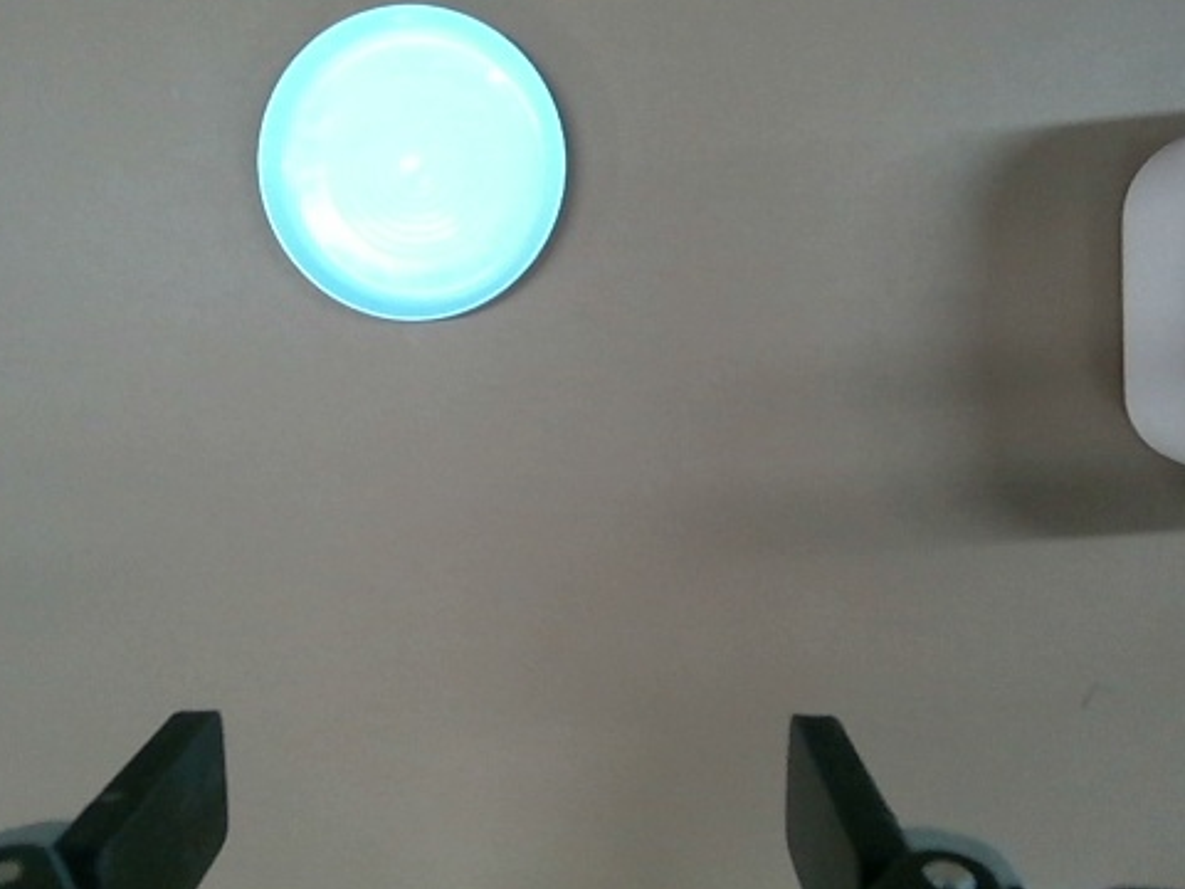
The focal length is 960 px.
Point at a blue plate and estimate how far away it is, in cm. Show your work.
Location: (415, 161)
Edges: (412, 6), (412, 319)
Size in the image = 319 - 6 = 313 px
Real size: about 18.5 cm
Depth = focal length * real size / size in the image = 960 * 18.5 / 313 = 56.7 cm
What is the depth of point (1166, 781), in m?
0.63
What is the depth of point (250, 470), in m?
0.62
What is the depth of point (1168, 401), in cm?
53.2
